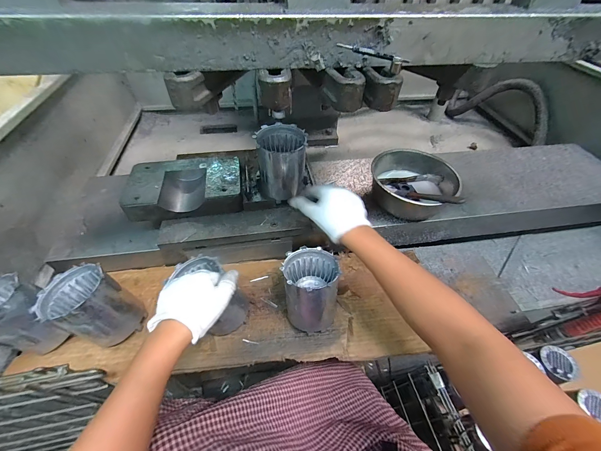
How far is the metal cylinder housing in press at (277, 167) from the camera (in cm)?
51.7
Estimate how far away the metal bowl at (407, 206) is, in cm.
60.2
